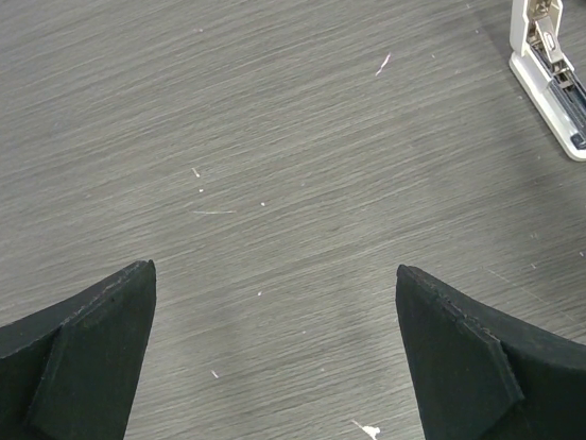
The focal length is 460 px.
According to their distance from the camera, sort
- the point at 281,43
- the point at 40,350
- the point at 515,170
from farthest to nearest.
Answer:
1. the point at 281,43
2. the point at 515,170
3. the point at 40,350

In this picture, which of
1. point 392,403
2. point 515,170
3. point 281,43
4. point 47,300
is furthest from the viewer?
point 281,43

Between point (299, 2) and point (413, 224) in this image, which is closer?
point (413, 224)

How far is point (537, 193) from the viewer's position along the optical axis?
348mm

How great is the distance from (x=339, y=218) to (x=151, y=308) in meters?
0.237

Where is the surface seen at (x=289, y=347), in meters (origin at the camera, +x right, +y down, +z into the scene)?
(-0.003, 0.095, 0.345)

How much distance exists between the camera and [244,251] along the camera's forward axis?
36.9 cm

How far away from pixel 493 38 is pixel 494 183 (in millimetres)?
129

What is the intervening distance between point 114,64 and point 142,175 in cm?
12.5

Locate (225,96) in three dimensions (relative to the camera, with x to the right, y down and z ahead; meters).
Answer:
(-0.061, -0.111, 0.410)

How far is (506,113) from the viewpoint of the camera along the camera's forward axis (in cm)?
36.8

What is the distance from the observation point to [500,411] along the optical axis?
0.079m

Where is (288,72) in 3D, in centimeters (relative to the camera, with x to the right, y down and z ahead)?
(-0.5, -13.1, 40.7)

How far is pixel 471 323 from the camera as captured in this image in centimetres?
9.2

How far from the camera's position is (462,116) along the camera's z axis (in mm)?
373

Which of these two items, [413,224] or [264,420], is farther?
[413,224]

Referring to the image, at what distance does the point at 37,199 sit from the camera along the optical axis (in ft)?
1.347

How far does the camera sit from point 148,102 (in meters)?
0.420

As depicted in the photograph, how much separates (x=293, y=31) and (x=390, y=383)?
30.9 centimetres

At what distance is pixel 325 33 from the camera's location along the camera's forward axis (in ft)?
1.351

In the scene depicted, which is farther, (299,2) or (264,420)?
(299,2)

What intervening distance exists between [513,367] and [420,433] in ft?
0.908

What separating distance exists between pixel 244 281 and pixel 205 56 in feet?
0.702
